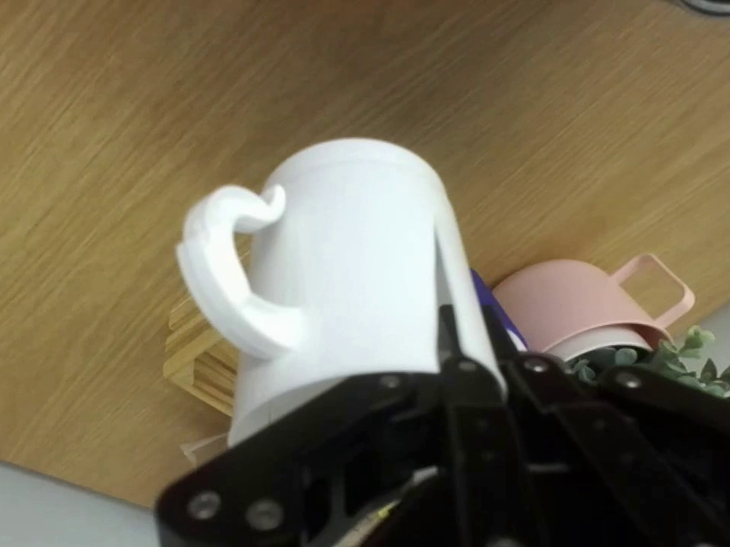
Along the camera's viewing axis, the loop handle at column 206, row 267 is 124mm out.
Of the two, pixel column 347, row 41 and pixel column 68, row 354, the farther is pixel column 68, row 354.
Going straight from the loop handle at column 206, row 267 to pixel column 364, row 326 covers 39mm.
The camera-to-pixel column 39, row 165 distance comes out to 307mm.
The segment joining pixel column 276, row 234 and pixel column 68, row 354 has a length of 301mm.
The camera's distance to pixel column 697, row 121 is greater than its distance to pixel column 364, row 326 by 242mm.
